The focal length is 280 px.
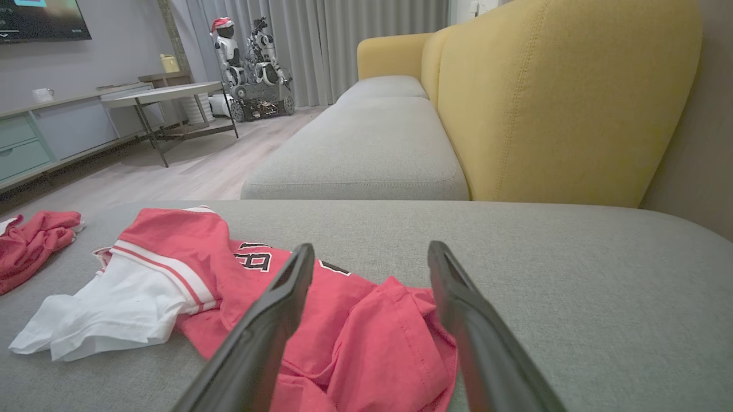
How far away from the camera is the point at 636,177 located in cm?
50.7

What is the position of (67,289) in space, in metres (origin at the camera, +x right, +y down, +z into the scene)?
(-0.363, 0.073, 0.327)

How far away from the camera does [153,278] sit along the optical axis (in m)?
0.28

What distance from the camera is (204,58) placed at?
3513mm

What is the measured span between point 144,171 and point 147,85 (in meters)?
1.06

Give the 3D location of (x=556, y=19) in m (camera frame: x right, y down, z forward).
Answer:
(0.291, -0.323, 0.417)

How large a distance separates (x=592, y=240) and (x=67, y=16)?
3.39 meters

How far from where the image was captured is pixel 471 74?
70.6cm

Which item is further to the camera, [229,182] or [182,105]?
[182,105]

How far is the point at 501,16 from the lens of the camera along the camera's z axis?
58.1 cm

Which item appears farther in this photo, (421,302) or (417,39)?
(417,39)

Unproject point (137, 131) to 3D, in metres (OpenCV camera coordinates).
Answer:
(-1.920, -0.816, 2.299)

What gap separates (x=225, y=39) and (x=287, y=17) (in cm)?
74.3

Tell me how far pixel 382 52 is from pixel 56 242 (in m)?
2.77

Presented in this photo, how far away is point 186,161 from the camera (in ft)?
6.64

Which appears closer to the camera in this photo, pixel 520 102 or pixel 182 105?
pixel 520 102

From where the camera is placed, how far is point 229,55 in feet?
10.35

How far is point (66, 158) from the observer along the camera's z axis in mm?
1786

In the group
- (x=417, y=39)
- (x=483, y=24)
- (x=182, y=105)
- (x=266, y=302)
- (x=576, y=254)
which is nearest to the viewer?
(x=266, y=302)

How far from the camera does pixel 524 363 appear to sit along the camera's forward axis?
2.38 inches

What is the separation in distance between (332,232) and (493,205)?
0.838 ft

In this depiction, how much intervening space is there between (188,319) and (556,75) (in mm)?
598

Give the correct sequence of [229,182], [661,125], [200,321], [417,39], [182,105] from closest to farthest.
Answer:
1. [200,321]
2. [661,125]
3. [229,182]
4. [417,39]
5. [182,105]
